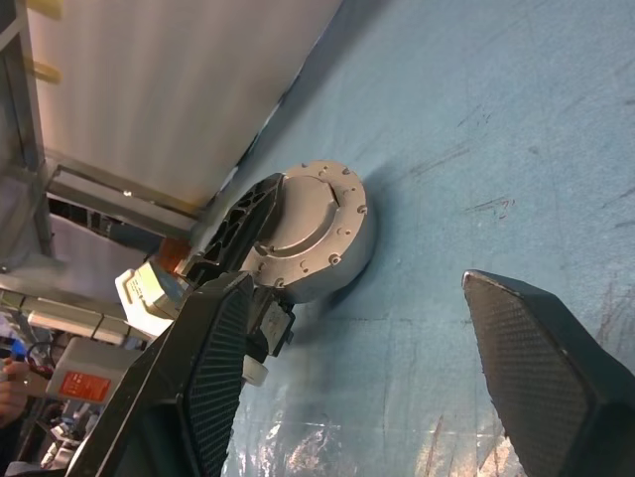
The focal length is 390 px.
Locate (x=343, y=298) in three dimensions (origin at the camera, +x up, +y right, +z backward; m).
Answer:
(-0.041, 0.021, -0.269)

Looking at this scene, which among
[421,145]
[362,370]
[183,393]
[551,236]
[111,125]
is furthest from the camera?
[111,125]

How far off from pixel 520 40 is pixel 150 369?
0.249 m

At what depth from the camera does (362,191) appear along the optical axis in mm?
246

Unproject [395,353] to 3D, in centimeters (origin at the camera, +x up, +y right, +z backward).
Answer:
(-6.0, 4.4, -20.6)

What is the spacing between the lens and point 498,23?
0.241 meters

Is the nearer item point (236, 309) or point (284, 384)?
point (236, 309)

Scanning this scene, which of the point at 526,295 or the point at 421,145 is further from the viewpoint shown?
the point at 421,145

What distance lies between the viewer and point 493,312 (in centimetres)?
8.7

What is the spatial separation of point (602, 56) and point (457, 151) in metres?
0.079

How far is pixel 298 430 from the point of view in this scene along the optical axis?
255 mm

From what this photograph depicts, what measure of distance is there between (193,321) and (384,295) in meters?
0.173

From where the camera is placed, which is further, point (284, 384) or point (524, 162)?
point (284, 384)

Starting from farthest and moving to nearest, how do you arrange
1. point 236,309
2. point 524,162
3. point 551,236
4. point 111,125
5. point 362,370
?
point 111,125, point 362,370, point 524,162, point 551,236, point 236,309

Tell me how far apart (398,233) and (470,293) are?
14.7 cm

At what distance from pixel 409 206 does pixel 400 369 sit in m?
0.101

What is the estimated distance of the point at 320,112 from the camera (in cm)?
49.0

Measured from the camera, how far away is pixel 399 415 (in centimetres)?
18.8

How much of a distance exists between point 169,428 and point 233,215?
0.602ft

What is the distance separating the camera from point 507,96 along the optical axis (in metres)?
0.212

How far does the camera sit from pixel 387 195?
0.894 feet

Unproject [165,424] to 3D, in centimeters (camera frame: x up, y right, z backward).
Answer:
(-2.9, -2.3, -6.0)

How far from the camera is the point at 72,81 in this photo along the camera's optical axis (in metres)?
0.789
